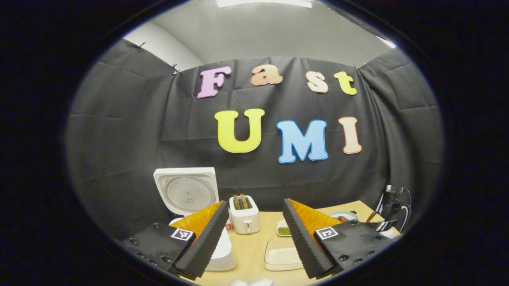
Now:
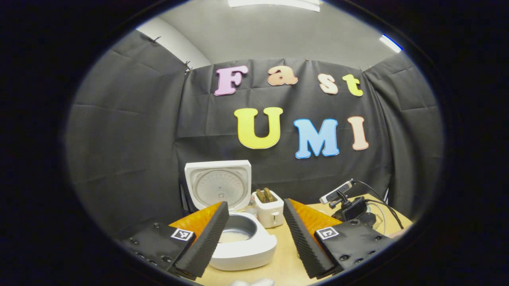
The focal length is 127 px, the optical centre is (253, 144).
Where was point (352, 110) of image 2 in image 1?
[344, 110]
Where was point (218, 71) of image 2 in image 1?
[202, 73]
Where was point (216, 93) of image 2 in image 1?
[199, 95]
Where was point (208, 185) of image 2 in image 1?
[177, 191]
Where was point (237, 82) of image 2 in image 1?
[219, 84]
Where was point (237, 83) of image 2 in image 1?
[219, 84]
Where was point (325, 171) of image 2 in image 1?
[312, 176]
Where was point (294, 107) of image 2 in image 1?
[278, 108]
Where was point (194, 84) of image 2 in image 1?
[179, 87]
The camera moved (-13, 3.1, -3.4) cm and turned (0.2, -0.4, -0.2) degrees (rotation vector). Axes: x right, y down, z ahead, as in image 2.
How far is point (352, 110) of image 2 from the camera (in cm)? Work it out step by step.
Same point in image 1: (344, 110)
Lens distortion: too large to triangulate
Depth ≈ 82.2 cm
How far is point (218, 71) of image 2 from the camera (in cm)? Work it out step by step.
Same point in image 1: (202, 73)
Lens distortion: too large to triangulate
Depth ≈ 96.6 cm
